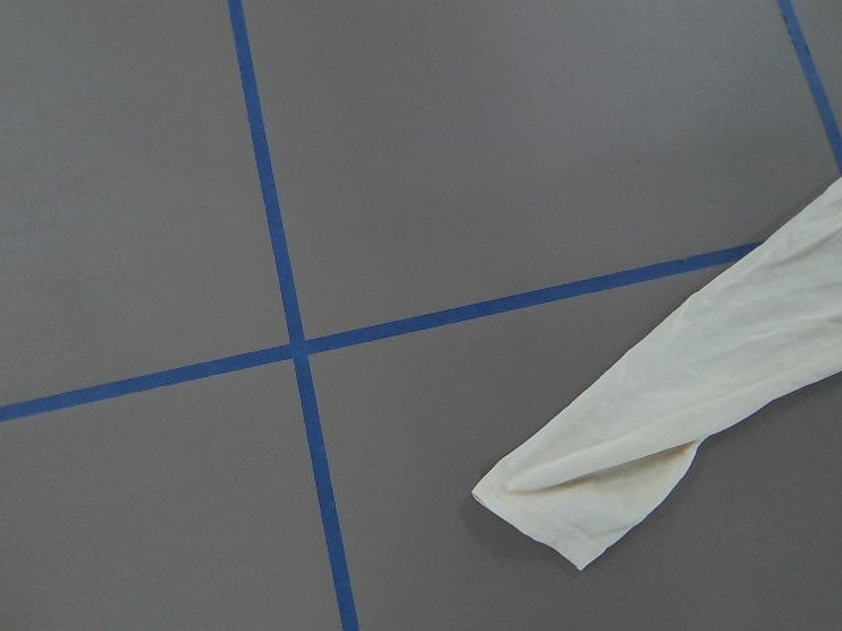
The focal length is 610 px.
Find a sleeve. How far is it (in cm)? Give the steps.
Position in the image: (755, 335)
Endpoints: (652, 331), (727, 426)
Size in pixels = √((727 − 652)² + (426 − 331)²) = 121 px
Actual size ≈ 7.4 cm
Distance = focal length × actual size ÷ size in pixels = 610 × 7.4 ÷ 121 = 37.3 cm
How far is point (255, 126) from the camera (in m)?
0.43
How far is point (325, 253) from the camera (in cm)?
41.5
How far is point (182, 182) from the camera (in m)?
0.42
